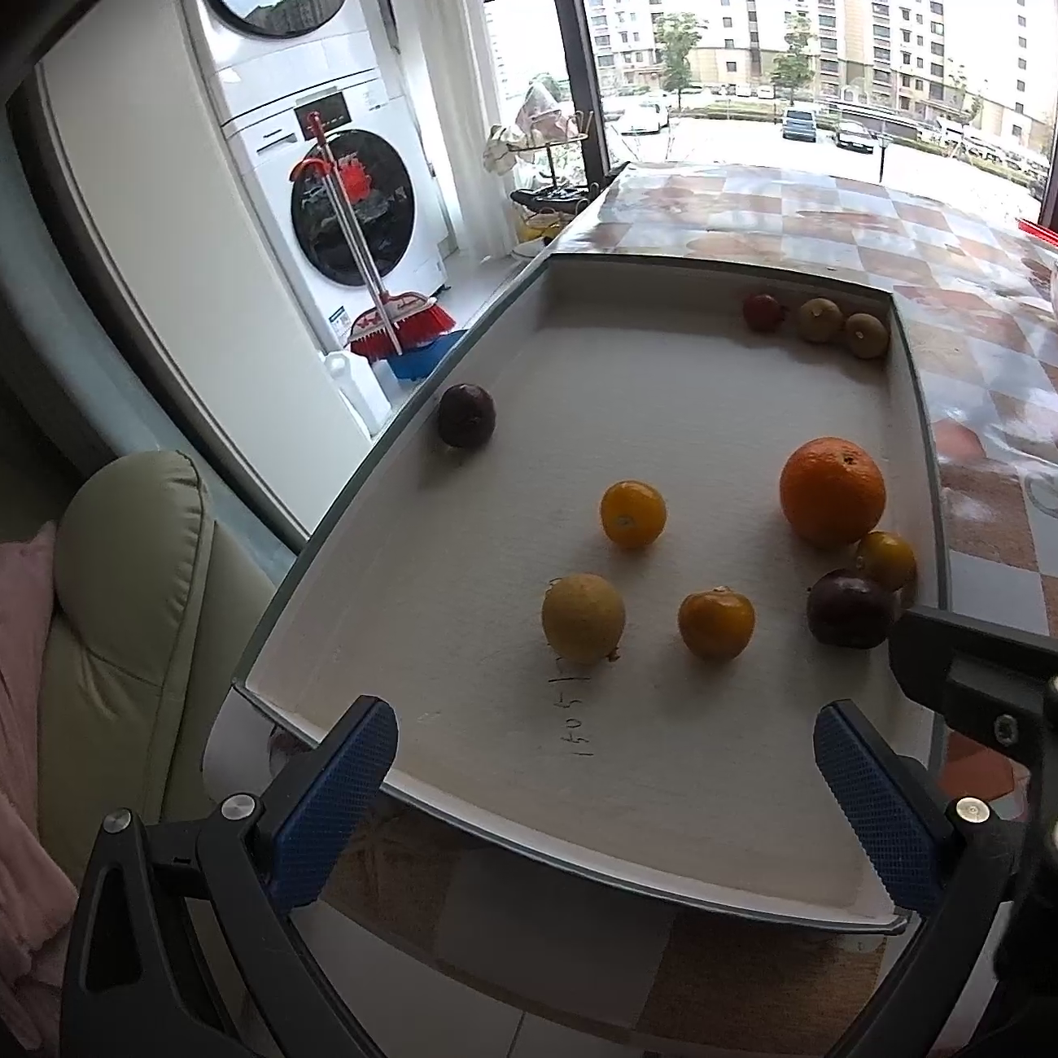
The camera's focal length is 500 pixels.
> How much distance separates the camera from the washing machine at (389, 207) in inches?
Roughly 45 inches
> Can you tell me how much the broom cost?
I can't tell what the broom cost just from looking at it.
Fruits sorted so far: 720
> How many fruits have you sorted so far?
I have sorted 720 fruits so far.
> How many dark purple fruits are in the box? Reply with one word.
Two
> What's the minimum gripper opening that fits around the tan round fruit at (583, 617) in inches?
Roughly 1 inch
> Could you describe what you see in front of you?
I see a shallow white box holding several round fruits on a checked surface, with a green padded seat to the left, a laundry machine and broom behind, and a window overlooking parked cars and buildings.
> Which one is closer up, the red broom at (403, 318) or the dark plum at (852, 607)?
The dark plum
